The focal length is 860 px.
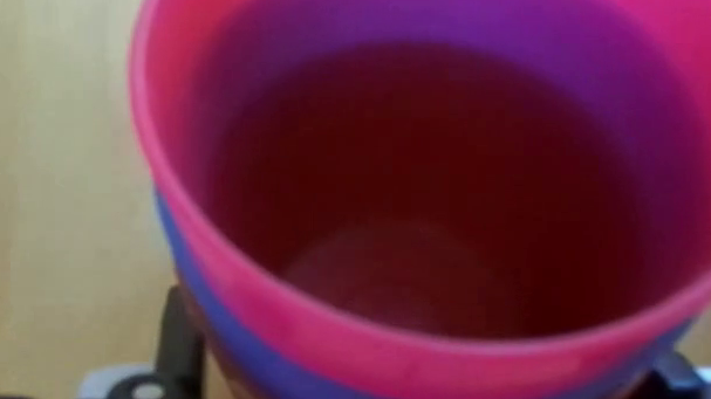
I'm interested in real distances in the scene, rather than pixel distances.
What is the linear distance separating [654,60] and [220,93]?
0.203ft

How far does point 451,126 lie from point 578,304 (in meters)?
0.04

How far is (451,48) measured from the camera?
5.74 inches

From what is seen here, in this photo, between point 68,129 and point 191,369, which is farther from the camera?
point 68,129

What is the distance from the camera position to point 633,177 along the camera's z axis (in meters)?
0.14

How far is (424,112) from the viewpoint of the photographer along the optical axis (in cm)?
15.9

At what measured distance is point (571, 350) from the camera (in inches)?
3.47

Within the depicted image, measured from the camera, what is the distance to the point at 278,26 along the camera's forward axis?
13.3 cm

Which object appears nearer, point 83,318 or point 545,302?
point 545,302

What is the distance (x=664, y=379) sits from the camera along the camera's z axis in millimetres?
136

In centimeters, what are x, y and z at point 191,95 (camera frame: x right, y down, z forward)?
(-2.4, -1.5, 12.2)

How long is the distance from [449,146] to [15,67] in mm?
119

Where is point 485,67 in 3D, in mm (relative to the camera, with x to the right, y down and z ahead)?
(21, -22, 148)

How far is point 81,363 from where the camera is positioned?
0.20m

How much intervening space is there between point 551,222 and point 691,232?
4.1 centimetres

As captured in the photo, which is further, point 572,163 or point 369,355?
point 572,163

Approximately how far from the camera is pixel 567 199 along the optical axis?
6.17 inches

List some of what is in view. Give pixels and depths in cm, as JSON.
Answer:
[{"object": "plastic cups", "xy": [459, 170], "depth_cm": 16.8}]
